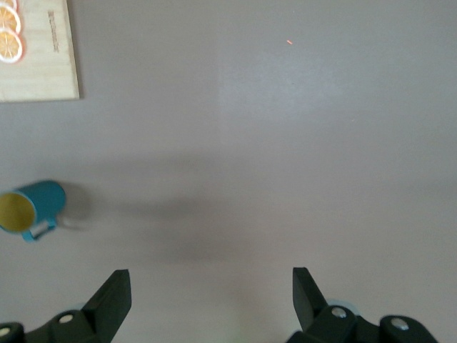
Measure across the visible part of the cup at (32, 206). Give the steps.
Actual size ≈ 11.8 cm
Opposite edges: (32, 183), (32, 241)
Apparent size = 241 − 183 = 58 px
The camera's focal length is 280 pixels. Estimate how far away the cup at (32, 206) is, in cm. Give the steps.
Distance from the camera = focal length × actual size ÷ apparent size = 280 × 11.8 ÷ 58 = 57.0 cm
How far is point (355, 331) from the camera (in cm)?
9.7
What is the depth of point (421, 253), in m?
0.591
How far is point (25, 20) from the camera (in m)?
0.490
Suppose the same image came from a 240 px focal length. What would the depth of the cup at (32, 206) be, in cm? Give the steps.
Distance from the camera = focal length × actual size ÷ apparent size = 240 × 11.8 ÷ 58 = 48.8 cm
